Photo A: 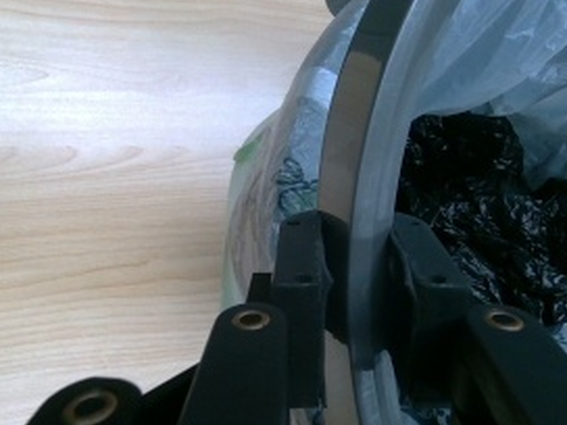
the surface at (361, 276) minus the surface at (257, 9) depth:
-341mm
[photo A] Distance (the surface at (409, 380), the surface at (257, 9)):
420mm
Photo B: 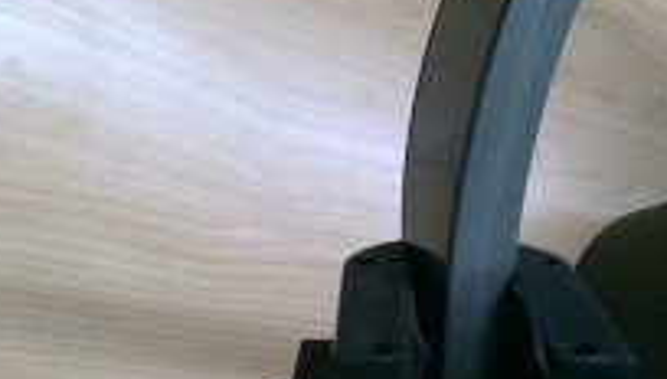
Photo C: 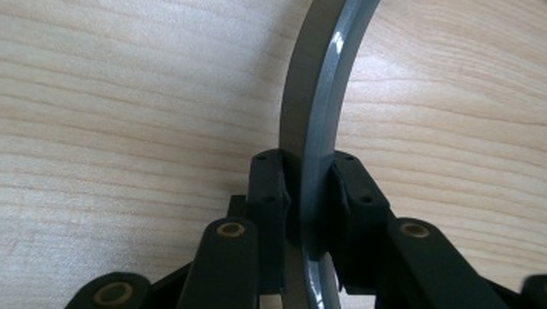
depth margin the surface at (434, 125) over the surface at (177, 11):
41mm
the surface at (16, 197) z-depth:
100mm
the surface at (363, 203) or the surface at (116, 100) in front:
The surface at (363, 203)
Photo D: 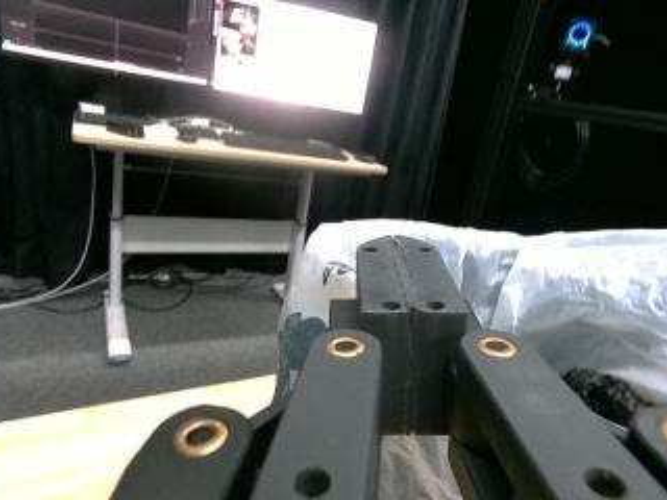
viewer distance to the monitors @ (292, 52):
1690mm
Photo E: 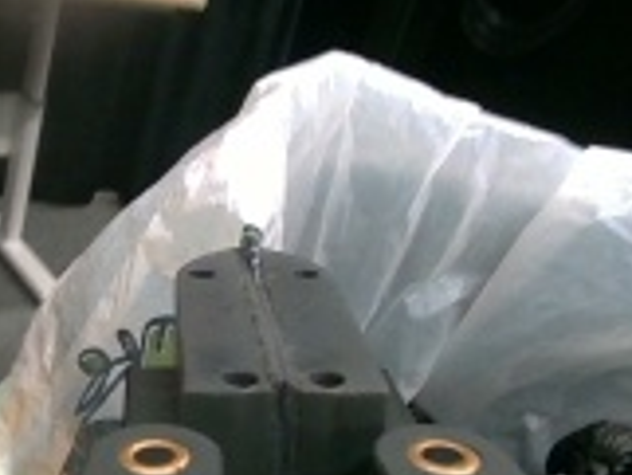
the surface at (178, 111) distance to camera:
2351mm
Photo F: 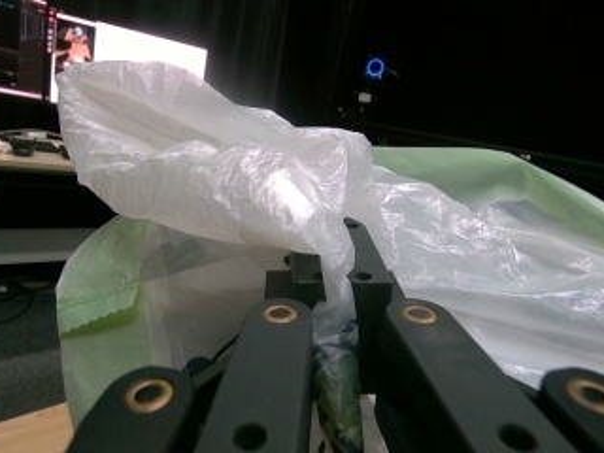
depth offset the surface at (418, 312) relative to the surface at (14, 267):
-1738mm
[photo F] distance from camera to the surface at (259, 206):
100mm
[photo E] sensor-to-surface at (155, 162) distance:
2384mm
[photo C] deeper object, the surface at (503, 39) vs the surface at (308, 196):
The surface at (503, 39)
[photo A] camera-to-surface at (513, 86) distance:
242mm
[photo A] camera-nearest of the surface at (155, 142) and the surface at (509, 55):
The surface at (509, 55)
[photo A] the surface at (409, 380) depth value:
79mm
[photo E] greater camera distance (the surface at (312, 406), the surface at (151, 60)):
The surface at (151, 60)
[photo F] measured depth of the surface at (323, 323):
83mm
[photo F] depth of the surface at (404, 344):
66mm
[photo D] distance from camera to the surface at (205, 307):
1903mm
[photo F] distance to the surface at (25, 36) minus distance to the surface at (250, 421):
1339mm
